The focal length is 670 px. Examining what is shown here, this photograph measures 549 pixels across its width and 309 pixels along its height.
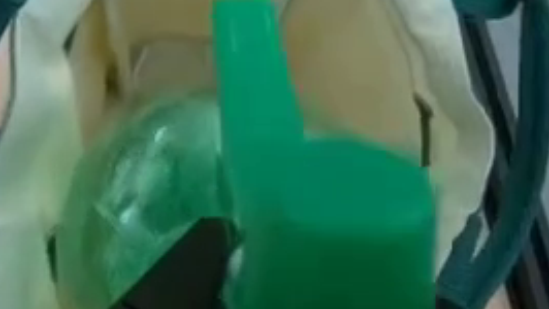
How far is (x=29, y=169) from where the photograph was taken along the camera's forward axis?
15.8cm

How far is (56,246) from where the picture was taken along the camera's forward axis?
0.16 metres

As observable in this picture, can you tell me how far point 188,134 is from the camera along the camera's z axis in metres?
0.16

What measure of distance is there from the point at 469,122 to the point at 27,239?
12.7 centimetres

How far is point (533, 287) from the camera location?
0.34 meters

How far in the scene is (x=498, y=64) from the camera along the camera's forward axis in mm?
365

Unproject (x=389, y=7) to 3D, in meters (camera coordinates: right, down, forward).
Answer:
(0.035, -0.047, 0.215)

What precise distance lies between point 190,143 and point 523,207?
0.442 ft

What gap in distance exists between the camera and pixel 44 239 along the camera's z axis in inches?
6.14

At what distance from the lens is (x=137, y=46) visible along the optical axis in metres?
0.21

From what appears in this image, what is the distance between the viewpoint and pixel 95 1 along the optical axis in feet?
0.63

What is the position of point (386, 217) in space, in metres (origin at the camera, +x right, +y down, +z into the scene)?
(0.009, 0.005, 0.058)

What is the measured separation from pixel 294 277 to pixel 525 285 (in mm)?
310

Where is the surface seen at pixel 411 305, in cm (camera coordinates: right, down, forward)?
(1.1, 1.3, 6.0)

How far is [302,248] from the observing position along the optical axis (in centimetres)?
5.8
